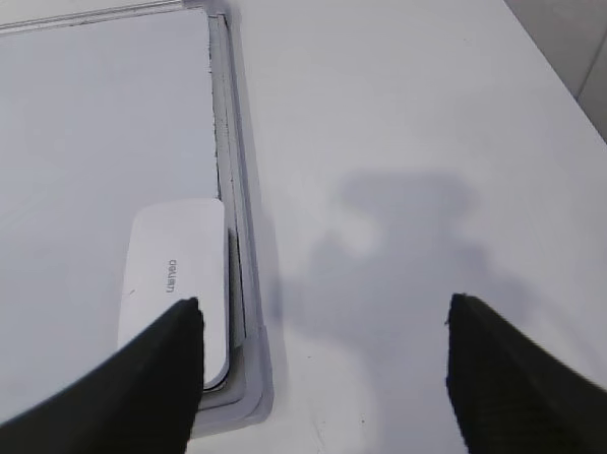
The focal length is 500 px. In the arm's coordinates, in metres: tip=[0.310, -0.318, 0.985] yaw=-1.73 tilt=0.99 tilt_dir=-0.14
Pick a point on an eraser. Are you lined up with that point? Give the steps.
Eraser: pixel (173, 274)
Going straight down, the gripper lands at: (329, 451)
Error right in the image ≈ -0.092 m
Error up in the image ≈ 0.097 m
Image right, in the arm's axes = (cos(yaw), sin(yaw)) = (cos(-1.73), sin(-1.73)) = (-0.159, -0.987)
Image up, in the arm's axes = (-sin(yaw), cos(yaw)) = (0.987, -0.159)
Move = error right * image right + error up * image up = -0.092 * (-0.159, -0.987) + 0.097 * (0.987, -0.159) = (0.110, 0.075) m
New position = tip + move = (0.310, -0.318) + (0.110, 0.075) = (0.420, -0.243) m
Distance to move = sqrt(0.110^2 + 0.075^2) = 0.133 m
Lined up (within 0.02 m)? 0.133 >= 0.02, so no
